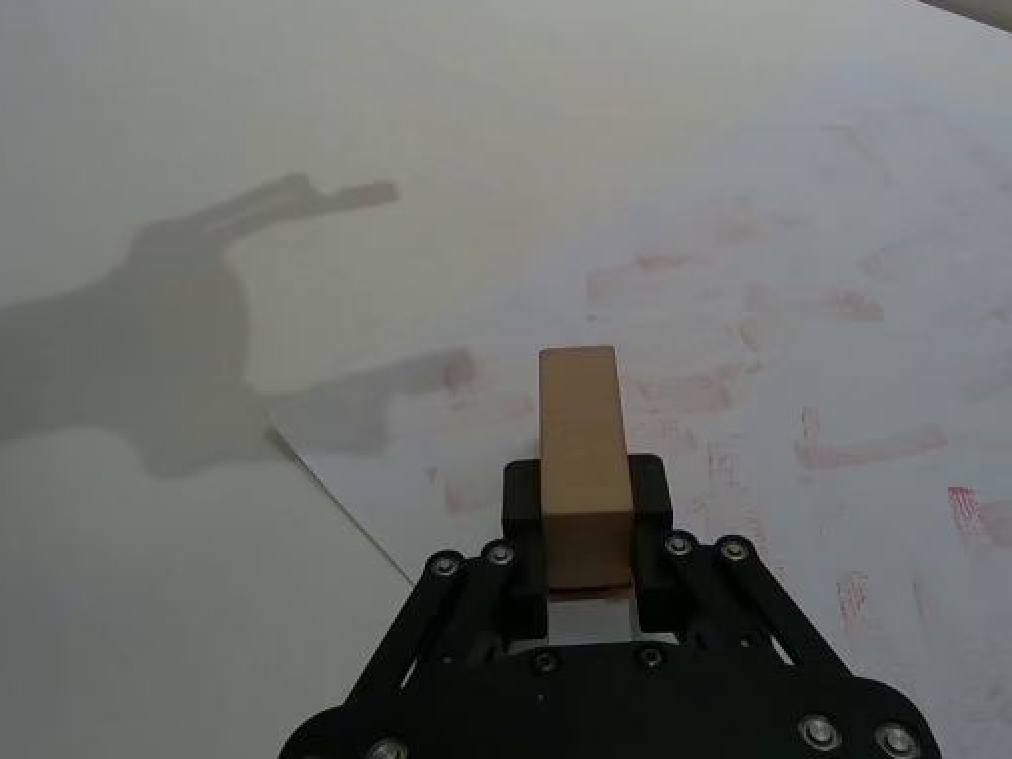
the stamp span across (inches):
0.7
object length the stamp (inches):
2.1
